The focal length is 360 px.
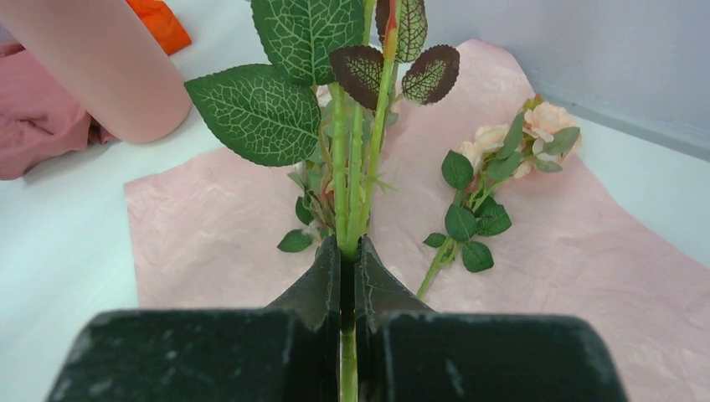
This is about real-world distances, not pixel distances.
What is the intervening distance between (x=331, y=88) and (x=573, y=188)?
396mm

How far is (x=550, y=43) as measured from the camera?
0.44m

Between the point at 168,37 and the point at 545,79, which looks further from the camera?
the point at 168,37

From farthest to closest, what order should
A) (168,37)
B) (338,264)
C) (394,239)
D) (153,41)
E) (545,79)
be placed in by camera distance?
(168,37)
(545,79)
(153,41)
(394,239)
(338,264)

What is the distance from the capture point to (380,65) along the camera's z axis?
11.6cm

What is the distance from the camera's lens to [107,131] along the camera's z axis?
0.49 meters

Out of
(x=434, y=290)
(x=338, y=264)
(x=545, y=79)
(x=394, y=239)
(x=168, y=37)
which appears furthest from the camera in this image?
(x=168, y=37)

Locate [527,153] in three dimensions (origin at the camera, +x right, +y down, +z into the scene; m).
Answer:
(0.187, -0.052, 0.387)

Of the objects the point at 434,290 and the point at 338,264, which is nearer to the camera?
the point at 338,264

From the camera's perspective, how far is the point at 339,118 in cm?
11.8

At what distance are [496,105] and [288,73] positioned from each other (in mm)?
417

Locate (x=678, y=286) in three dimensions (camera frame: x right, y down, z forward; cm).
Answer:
(29.8, 7.7, 32.9)

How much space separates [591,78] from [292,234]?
413mm

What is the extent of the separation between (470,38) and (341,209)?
1.503 feet

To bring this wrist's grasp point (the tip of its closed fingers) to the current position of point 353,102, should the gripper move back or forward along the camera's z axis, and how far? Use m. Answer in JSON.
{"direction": "back", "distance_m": 0.027}

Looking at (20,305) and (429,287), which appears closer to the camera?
(429,287)

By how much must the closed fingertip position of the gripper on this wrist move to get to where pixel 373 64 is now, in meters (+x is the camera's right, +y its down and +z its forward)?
(0.008, -0.061, -0.035)

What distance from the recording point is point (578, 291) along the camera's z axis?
0.35 metres

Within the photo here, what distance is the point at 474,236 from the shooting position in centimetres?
39.5

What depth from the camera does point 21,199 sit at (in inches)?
18.57

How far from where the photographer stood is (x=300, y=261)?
40.1 centimetres

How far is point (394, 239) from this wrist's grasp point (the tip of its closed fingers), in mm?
259

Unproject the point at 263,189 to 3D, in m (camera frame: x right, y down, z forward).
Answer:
(-0.110, -0.016, 0.446)

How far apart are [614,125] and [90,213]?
670 mm

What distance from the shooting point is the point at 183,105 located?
1.619 ft

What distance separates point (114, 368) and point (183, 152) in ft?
1.66

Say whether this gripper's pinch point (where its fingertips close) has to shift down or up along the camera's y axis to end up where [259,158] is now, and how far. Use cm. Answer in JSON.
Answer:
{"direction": "up", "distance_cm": 3.0}
